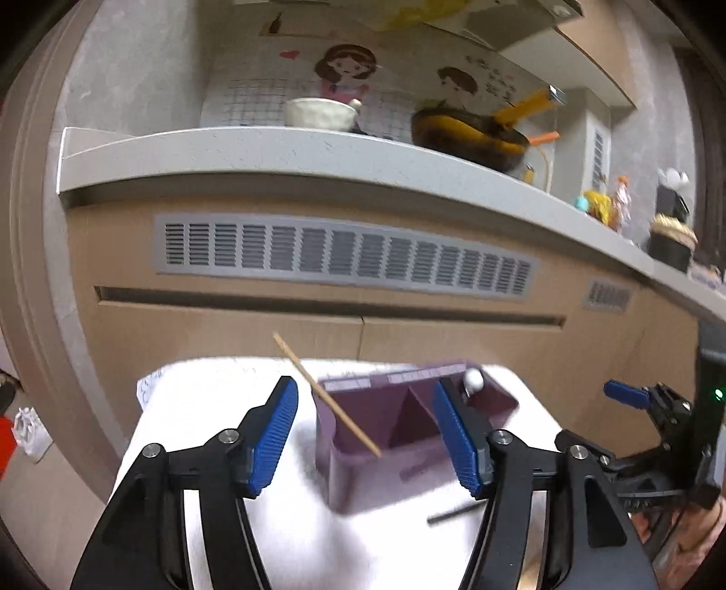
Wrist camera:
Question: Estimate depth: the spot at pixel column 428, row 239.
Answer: Around 14.4 in

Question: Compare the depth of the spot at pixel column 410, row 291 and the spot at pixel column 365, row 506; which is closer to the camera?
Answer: The spot at pixel column 365, row 506

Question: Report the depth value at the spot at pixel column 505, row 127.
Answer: Around 16.4 in

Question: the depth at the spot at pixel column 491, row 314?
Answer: Around 17.8 in

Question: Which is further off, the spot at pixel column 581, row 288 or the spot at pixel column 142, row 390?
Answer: The spot at pixel column 581, row 288

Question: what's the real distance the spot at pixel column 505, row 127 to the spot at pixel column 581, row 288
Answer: Around 14.6 in

